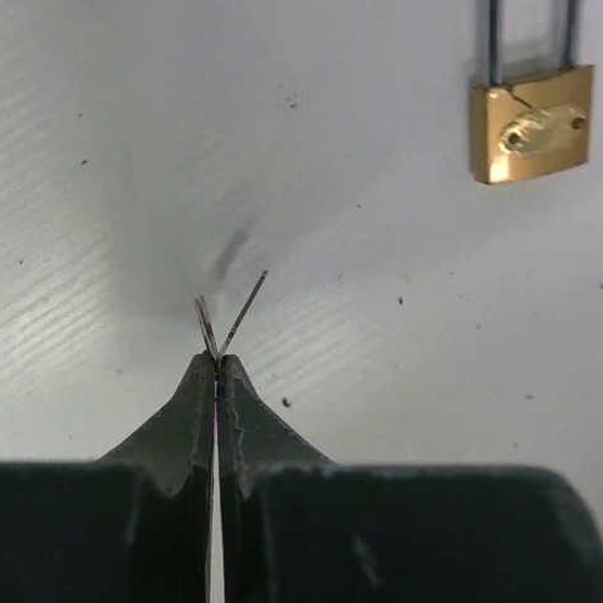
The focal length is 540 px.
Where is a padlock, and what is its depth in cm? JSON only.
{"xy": [529, 113], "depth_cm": 14.2}
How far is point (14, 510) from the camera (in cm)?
3.3
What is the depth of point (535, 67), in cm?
14.7
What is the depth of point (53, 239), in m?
0.152
